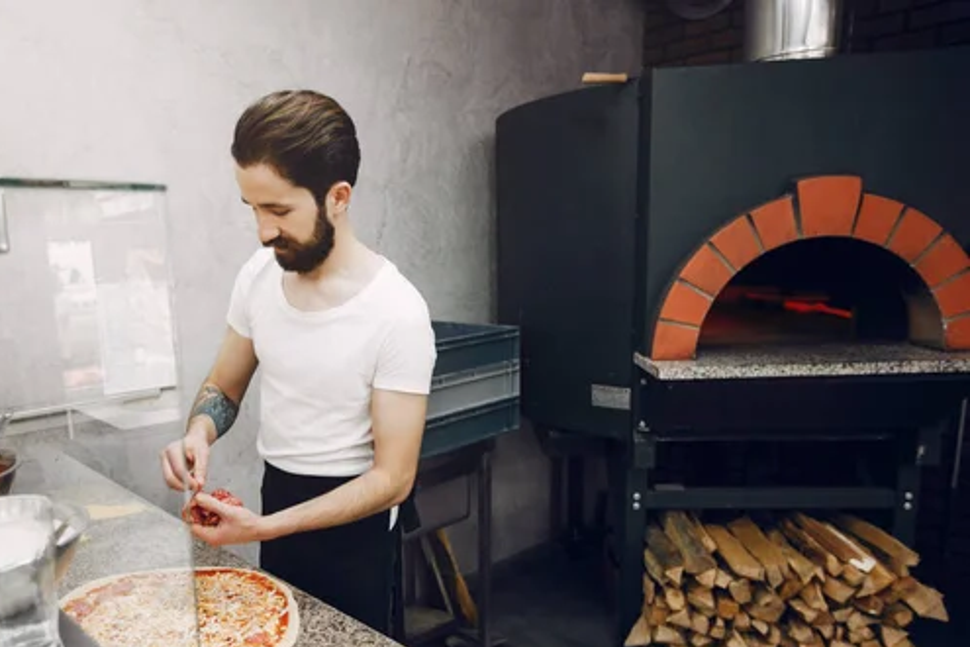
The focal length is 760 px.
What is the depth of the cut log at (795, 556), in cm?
243.7
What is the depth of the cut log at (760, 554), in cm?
253.9
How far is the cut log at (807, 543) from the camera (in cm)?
255.7
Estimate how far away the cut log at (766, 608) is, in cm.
246.3
